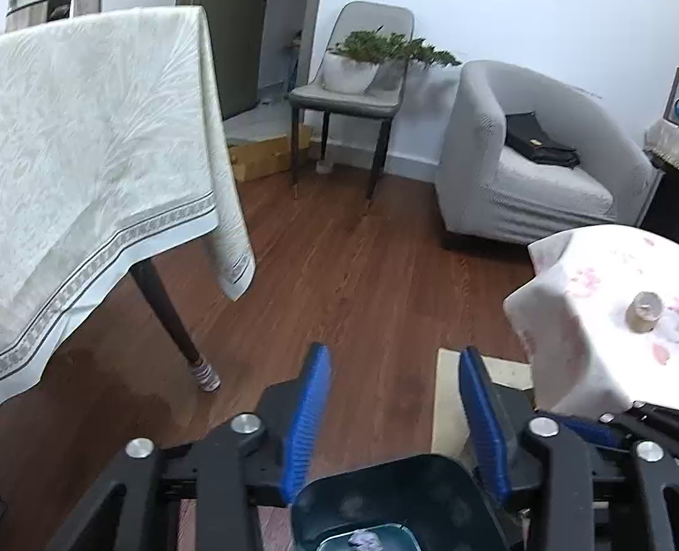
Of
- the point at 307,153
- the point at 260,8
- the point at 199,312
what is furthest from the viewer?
the point at 260,8

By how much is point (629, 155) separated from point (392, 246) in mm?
925

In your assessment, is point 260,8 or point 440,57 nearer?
point 440,57

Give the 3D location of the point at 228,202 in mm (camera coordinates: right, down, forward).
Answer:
(-157, -99, 501)

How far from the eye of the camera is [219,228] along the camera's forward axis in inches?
20.27

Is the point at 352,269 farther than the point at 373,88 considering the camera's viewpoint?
No

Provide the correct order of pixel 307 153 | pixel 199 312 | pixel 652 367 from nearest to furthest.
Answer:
pixel 652 367 < pixel 199 312 < pixel 307 153

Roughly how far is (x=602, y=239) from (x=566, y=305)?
18.8 centimetres

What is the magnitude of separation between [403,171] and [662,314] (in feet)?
5.213

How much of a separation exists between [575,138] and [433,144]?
26.57 inches

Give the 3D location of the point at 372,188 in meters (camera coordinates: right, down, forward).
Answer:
(0.123, -0.331, 1.387)

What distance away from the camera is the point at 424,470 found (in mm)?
429

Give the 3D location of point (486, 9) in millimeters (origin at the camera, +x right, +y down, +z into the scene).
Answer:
(596, -1157, 1223)

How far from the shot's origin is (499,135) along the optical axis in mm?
942

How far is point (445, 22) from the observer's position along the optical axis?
1314mm

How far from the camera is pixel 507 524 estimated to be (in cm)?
44.3

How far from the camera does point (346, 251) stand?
1227mm

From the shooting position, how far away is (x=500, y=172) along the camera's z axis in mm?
1033

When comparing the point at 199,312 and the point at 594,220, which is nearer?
the point at 199,312

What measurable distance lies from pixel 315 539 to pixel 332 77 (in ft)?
4.650

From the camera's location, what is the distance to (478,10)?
1237mm

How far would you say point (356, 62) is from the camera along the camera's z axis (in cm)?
120.0

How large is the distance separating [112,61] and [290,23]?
2.894m
